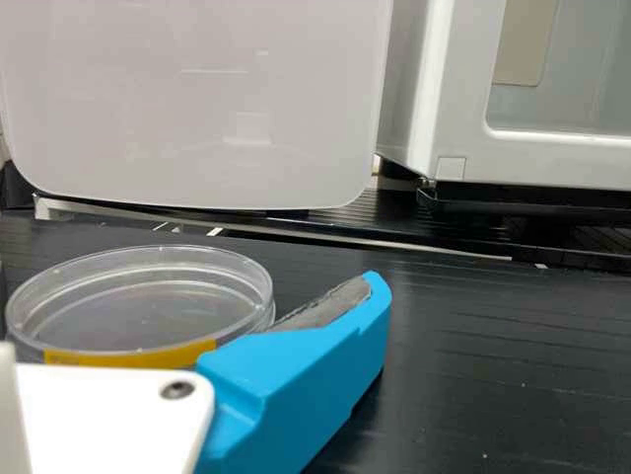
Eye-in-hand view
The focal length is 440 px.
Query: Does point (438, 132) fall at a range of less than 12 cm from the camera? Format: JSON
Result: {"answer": false}
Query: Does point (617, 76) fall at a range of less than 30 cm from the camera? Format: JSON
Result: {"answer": false}
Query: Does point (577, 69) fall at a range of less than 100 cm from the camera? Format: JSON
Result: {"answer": true}
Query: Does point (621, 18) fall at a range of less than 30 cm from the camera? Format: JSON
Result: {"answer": false}
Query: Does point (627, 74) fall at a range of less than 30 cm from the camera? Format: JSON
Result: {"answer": false}
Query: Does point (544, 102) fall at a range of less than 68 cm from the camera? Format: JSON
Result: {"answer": true}
